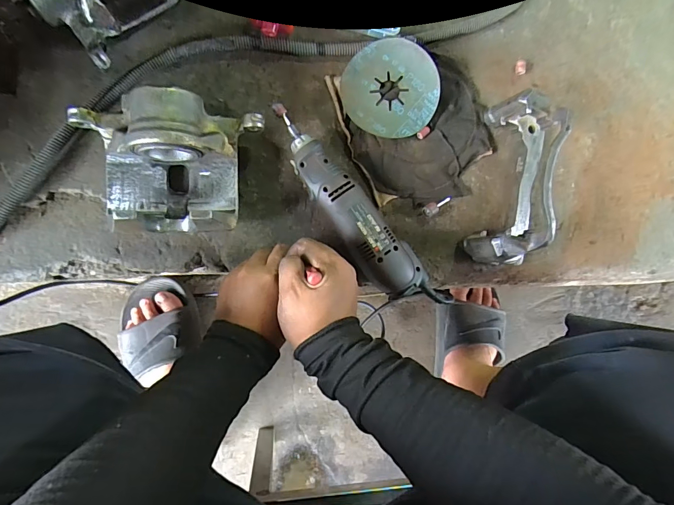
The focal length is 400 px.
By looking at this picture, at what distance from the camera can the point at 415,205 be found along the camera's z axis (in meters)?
0.459

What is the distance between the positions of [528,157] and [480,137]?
61 millimetres

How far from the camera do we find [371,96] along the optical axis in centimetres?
45.1

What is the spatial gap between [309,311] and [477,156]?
0.296 m

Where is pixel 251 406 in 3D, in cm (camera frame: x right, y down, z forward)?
(-13.9, 25.3, 64.9)

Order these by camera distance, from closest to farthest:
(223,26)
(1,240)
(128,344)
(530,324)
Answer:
1. (1,240)
2. (223,26)
3. (128,344)
4. (530,324)

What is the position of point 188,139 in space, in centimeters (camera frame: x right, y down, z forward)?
(-13.3, -10.1, 35.6)

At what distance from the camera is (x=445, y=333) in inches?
25.98

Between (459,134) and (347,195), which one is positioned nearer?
(347,195)

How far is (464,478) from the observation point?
0.226 meters

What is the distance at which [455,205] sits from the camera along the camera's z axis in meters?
0.468

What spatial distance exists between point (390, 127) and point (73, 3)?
0.326 meters

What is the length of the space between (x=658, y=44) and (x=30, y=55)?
75.4cm

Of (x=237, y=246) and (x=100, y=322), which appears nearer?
(x=237, y=246)

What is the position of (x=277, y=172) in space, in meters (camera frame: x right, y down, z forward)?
(-0.066, -0.088, 0.439)

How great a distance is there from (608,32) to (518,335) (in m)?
0.486

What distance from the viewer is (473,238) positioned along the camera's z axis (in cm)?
44.9

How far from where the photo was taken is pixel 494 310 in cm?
66.6

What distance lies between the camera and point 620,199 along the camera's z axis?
50.2cm

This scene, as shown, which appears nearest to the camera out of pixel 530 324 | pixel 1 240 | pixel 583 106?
pixel 1 240

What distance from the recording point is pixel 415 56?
44.1 centimetres

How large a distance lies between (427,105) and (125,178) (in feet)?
1.086
